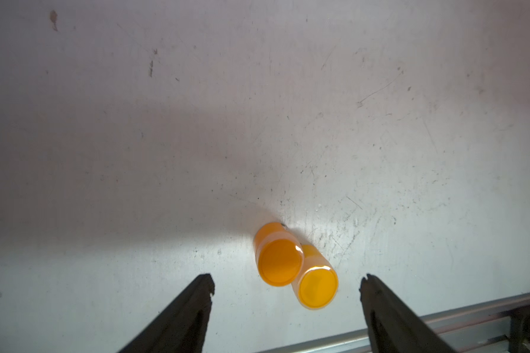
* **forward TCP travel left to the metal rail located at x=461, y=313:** 7.1 cm
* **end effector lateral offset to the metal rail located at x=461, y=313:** Right by 19.9 cm
